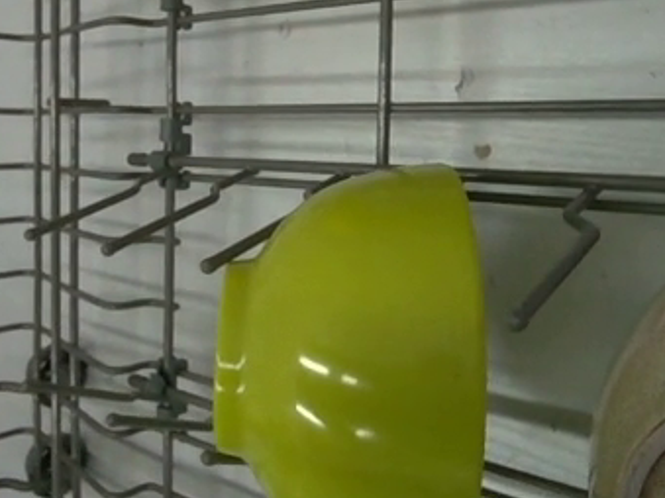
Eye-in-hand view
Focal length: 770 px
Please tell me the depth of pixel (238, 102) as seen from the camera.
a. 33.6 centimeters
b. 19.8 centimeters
a.
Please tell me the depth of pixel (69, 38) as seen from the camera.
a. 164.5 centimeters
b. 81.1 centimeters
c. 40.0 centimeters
c.
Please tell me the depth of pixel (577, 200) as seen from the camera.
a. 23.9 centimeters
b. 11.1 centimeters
a.
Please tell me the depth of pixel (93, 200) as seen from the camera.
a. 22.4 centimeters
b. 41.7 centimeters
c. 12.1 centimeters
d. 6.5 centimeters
b.
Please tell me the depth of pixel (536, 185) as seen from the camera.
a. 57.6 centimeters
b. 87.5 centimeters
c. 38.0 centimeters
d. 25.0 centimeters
d.
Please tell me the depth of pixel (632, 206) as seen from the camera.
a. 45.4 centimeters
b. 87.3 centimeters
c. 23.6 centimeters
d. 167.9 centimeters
c.
